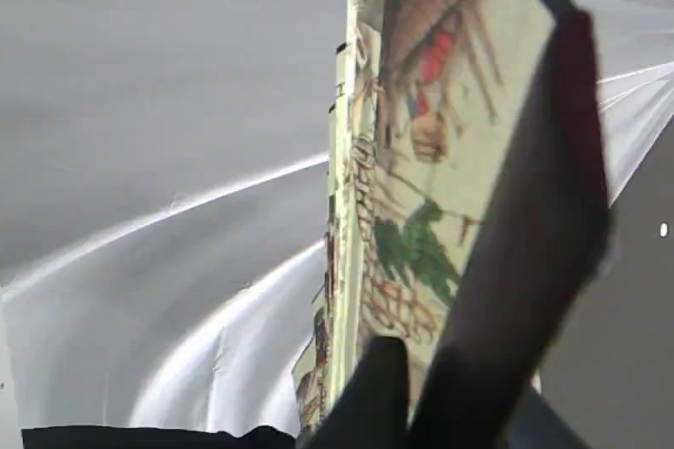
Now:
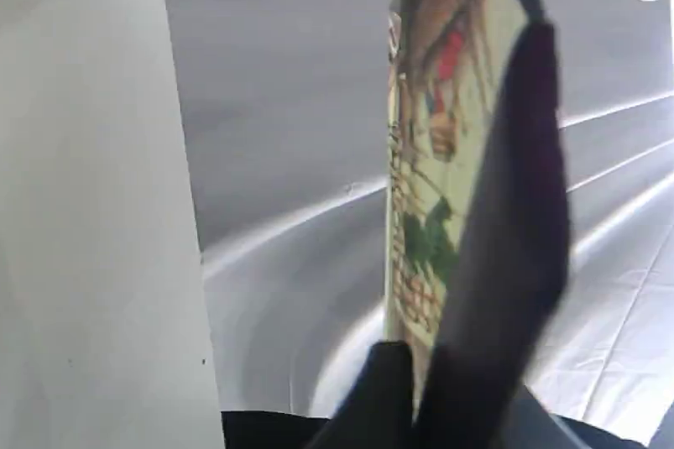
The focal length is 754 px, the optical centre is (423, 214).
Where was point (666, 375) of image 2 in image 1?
hidden
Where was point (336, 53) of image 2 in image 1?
[154, 59]
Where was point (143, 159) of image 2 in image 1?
out of view
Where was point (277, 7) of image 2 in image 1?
[87, 8]
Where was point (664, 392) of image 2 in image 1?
hidden
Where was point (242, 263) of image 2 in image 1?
[48, 281]
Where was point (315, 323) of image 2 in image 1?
[133, 343]
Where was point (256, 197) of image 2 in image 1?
[64, 210]
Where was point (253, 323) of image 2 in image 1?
[62, 346]
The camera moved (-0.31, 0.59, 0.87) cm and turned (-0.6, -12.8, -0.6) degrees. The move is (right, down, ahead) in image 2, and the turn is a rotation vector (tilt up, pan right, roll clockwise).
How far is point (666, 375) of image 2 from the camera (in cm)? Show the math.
Same point in image 1: hidden, so can't triangulate
Estimated depth ≈ 205.8 cm
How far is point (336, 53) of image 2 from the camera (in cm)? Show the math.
Same point in image 1: (154, 59)
Lens distortion: small
With the camera's turn undone = (154, 59) rotated by (0.6, 12.8, 0.6) degrees = (334, 57)
Parallax in y = 57 - 53 = 4 px, too small to triangulate
Estimated depth ≈ 138.3 cm
